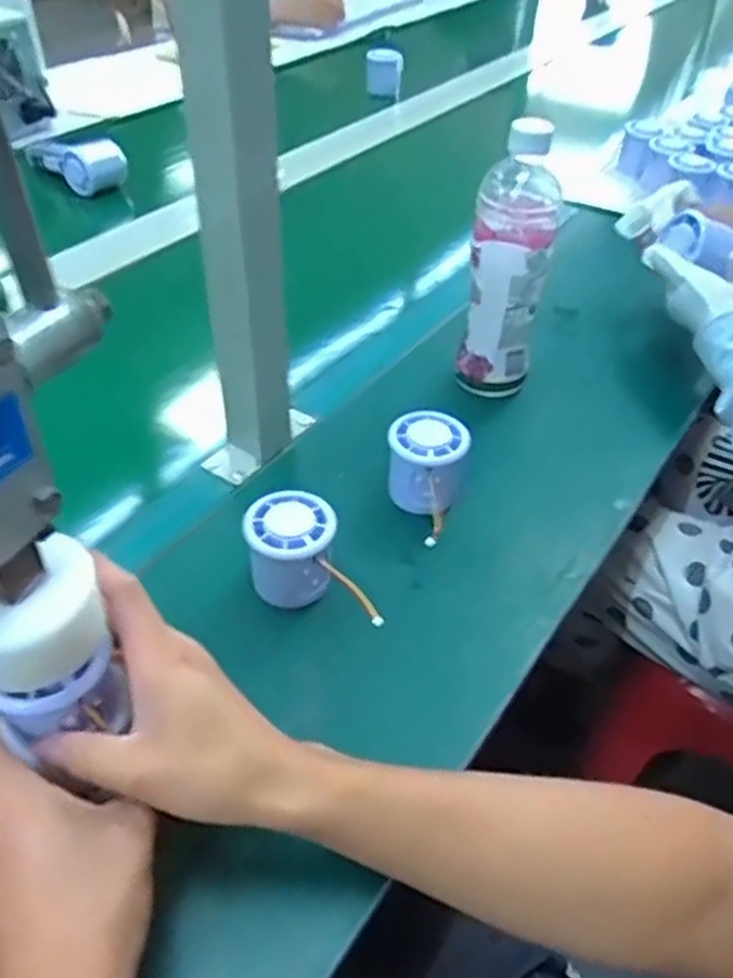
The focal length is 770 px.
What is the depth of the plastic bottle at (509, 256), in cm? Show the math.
Endpoints: (531, 116), (495, 397)
Actual size ≈ 23.2 cm
Size in the image = √((531 - 495)² + (397 - 116)²) = 283 px
Distance = focal length × actual size / size in the image = 770 × 23.2 / 283 = 63.1 cm
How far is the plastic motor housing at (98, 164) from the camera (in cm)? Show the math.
Endpoints: (60, 168), (128, 168)
Actual size ≈ 8.6 cm
Size in the image = 128 - 60 = 68 px
Distance = focal length × actual size / size in the image = 770 × 8.6 / 68 = 97.4 cm
